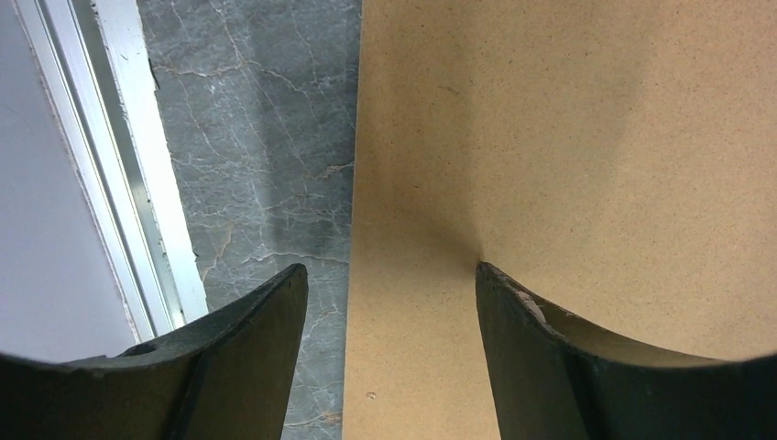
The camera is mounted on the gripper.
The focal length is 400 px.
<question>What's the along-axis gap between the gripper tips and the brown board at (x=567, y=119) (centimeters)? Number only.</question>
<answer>2.5</answer>
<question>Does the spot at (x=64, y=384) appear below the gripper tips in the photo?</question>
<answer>Yes.</answer>
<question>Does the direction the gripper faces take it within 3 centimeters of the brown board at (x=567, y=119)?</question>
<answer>No.</answer>
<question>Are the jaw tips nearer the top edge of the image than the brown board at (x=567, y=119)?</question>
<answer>No.</answer>
